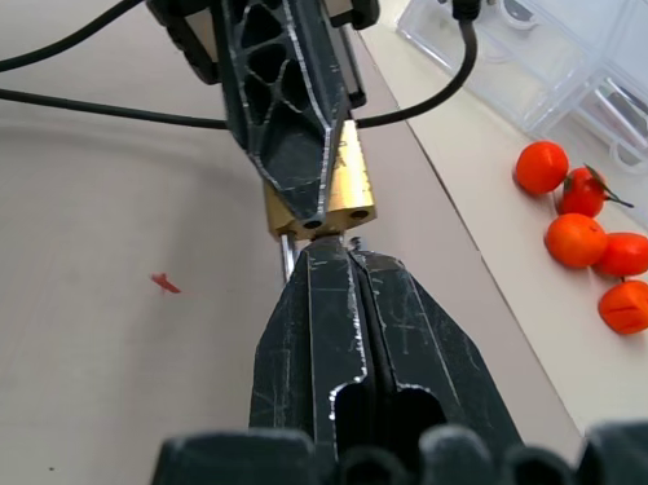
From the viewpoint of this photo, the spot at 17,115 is 24.0 cm away.
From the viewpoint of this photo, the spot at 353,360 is 6.3 cm away.
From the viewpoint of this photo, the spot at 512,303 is 35.7 cm away.
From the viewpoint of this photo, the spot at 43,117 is 24.6 cm away.
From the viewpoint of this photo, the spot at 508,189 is 44.4 cm away.
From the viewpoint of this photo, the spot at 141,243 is 23.9 cm away.
